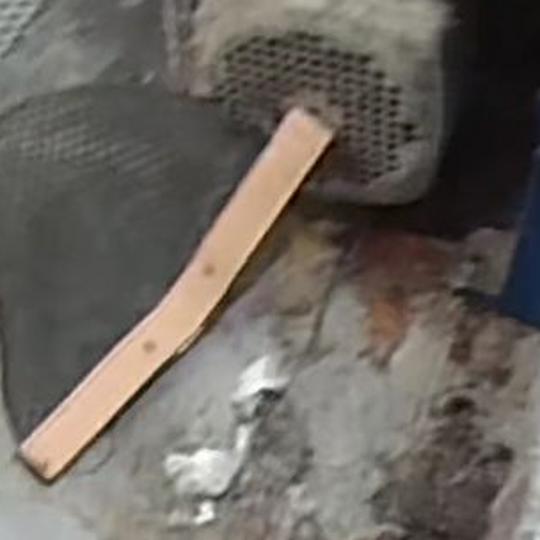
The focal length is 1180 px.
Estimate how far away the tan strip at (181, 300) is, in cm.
59.4
